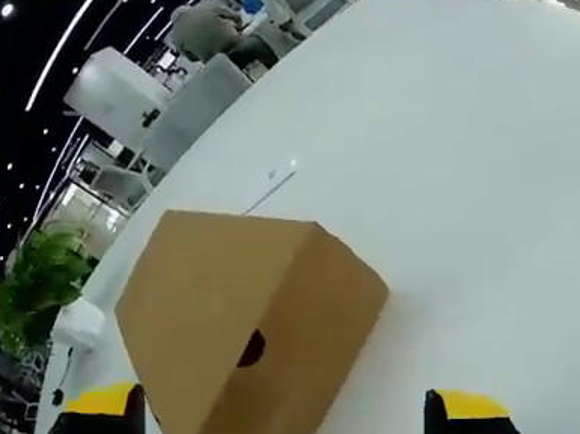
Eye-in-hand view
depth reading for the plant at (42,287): 580 mm
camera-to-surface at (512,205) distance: 184 mm
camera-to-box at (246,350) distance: 151 mm
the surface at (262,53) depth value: 2559 mm
